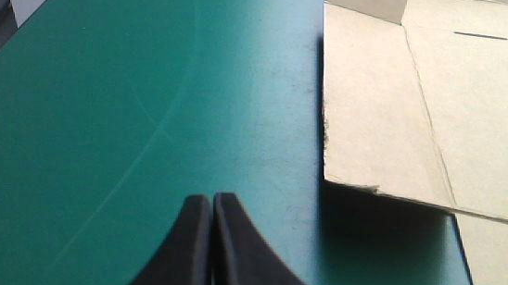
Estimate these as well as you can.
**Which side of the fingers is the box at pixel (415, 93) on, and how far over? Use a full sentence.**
Measured sideways from the fingers, the position of the box at pixel (415, 93) is 19.6 cm right.

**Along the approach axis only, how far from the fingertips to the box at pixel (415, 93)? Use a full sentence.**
Measured along the approach axis, the fingertips are short of the box at pixel (415, 93) by 30.6 cm.

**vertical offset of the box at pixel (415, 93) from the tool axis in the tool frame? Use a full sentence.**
The gripper's vertical error to the box at pixel (415, 93), expressed in its own frame, is 6.9 cm down.

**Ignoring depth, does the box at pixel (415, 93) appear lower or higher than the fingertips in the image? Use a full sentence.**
The box at pixel (415, 93) is higher in the image.

